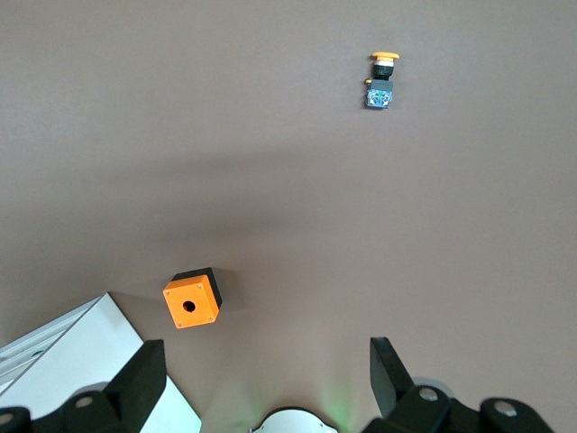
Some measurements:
Judging by eye, the spot at pixel [415, 304] is sixty-five centimetres from the camera.
Between the spot at pixel [337, 79] and the spot at pixel [33, 216], the one lying at greater depth is the spot at pixel [33, 216].
The camera depth at the spot at pixel [3, 258] is sixty-five centimetres.
Seen from the camera, the spot at pixel [105, 134] lies at a depth of fifty-eight centimetres.
Looking through the camera, the spot at pixel [385, 122] is about fifty-five centimetres away.
The distance between the lens and the spot at pixel [301, 54] is fifty-three centimetres.
